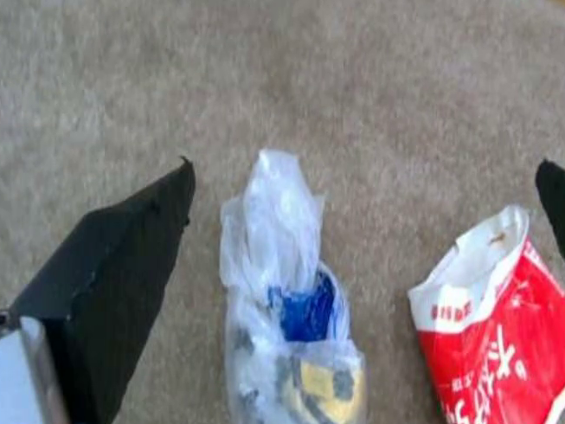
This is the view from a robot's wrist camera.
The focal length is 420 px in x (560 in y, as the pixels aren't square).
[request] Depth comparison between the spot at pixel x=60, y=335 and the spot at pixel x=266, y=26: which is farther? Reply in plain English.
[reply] Comparing the spot at pixel x=266, y=26 and the spot at pixel x=60, y=335, the more distant object is the spot at pixel x=266, y=26.
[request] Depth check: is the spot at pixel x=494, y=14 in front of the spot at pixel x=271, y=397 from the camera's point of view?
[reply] No
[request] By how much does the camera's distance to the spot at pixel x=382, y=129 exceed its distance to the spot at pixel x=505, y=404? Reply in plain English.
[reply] The depth of the spot at pixel x=382, y=129 exceeds that of the spot at pixel x=505, y=404 by 11.2 cm.
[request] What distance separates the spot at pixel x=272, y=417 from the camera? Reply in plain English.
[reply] Relative to the camera, the spot at pixel x=272, y=417 sits at a depth of 21.9 cm.
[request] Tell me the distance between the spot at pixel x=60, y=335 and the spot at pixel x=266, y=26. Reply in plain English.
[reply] The spot at pixel x=60, y=335 and the spot at pixel x=266, y=26 sit about 36.1 cm from each other.
